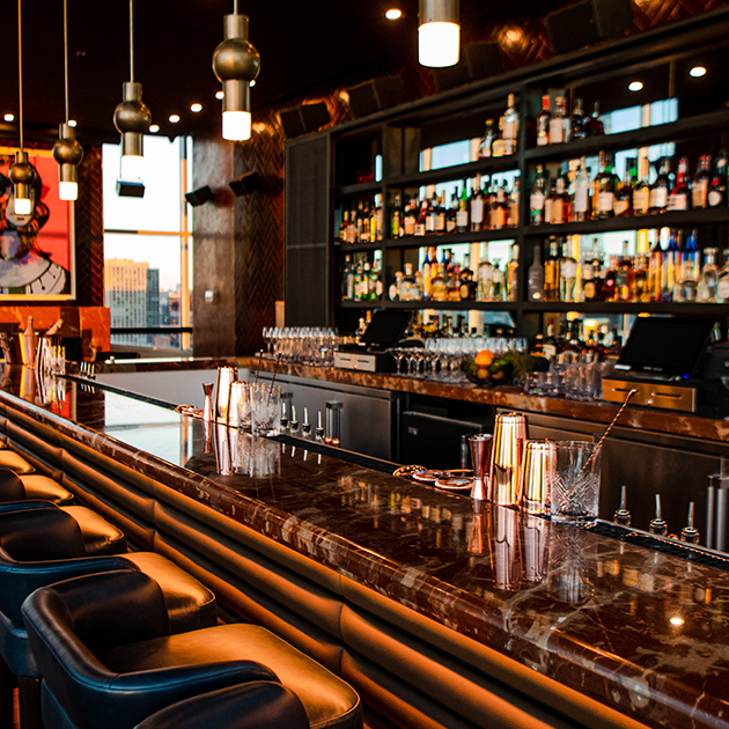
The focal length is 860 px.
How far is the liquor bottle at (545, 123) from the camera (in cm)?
525.4
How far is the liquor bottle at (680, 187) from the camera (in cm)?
451.6
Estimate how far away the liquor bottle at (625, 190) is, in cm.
487.1
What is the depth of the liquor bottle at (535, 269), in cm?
537.9
